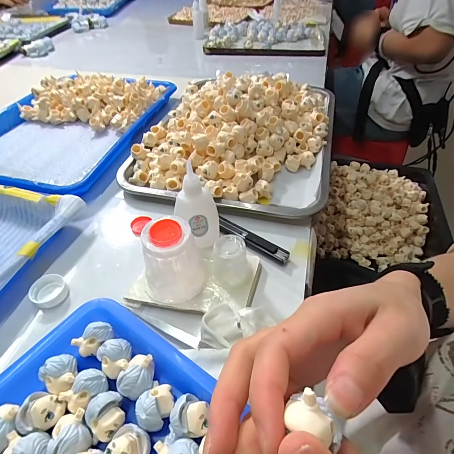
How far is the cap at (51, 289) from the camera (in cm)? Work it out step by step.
Endpoints: (28, 291), (68, 291)
Real size ≈ 3.8 cm
Size in pixels = 68 − 28 = 40 px
Focal length ≈ 300 px
Distance = focal length × real size / size in pixels = 300 × 3.8 / 40 = 28.5 cm
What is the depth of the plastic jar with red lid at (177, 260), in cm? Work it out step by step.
Endpoints: (173, 216), (173, 303)
Real size ≈ 7.6 cm
Size in pixels = 303 − 216 = 87 px
Distance = focal length × real size / size in pixels = 300 × 7.6 / 87 = 26.2 cm
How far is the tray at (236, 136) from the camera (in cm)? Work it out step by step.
Endpoints: (117, 172), (329, 172)
Real size ≈ 30.7 cm
Size in pixels = 329 − 117 = 212 px
Distance = focal length × real size / size in pixels = 300 × 30.7 / 212 = 43.4 cm
